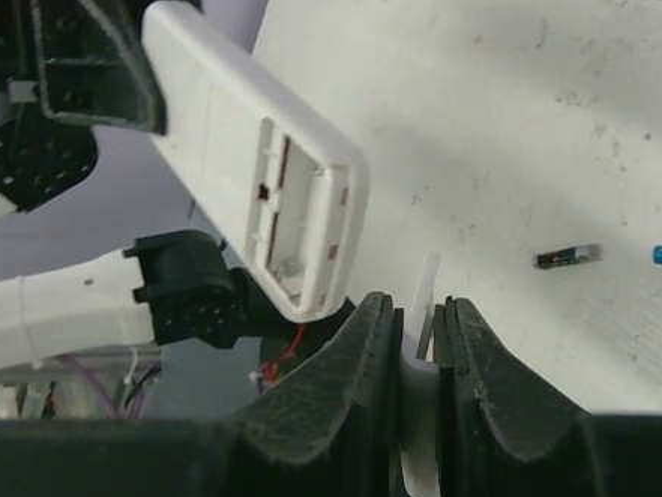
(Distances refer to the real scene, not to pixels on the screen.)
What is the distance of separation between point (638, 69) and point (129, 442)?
0.383 meters

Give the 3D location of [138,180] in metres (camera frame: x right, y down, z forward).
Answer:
(-0.226, -0.082, 0.820)

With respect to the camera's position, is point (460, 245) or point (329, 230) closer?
point (329, 230)

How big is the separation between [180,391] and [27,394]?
660 millimetres

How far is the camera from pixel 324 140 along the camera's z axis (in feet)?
0.541

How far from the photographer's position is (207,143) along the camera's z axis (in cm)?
21.2

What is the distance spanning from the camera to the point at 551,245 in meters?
0.391

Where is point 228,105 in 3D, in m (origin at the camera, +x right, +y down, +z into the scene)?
(-0.029, -0.042, 0.194)

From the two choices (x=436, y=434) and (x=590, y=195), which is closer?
(x=436, y=434)

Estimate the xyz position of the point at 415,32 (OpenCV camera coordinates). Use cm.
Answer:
(6.9, -17.8, 52.5)

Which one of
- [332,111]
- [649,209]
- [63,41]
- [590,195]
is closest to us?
[63,41]

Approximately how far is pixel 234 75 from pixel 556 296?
267 millimetres

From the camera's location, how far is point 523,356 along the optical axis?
15.90 inches

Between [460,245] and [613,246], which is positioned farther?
[460,245]

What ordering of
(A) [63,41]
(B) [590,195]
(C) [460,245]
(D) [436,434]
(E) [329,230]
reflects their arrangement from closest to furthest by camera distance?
(D) [436,434]
(E) [329,230]
(A) [63,41]
(B) [590,195]
(C) [460,245]

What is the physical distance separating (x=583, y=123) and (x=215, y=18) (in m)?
0.519

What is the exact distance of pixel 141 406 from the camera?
2.784 feet

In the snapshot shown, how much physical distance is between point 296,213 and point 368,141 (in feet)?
1.296

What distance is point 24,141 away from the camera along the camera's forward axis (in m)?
0.386

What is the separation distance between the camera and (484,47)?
1.496 feet

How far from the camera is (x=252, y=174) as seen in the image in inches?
7.40

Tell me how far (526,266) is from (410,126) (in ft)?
0.552

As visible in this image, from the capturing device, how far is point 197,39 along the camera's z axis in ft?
0.693
